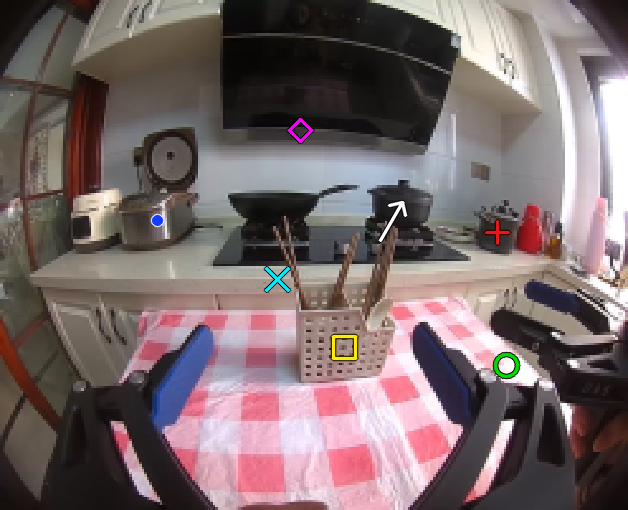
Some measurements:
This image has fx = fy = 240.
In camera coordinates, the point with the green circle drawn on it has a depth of 35.2 cm.
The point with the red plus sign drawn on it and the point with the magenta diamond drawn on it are 90.7 cm apart.
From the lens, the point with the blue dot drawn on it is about 65.8 cm away.
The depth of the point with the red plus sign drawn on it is 77.8 cm.
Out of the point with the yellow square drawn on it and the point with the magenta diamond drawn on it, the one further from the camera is the point with the magenta diamond drawn on it.
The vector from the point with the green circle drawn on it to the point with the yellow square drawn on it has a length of 37.2 cm.
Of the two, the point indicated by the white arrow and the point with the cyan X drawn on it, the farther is the point indicated by the white arrow.
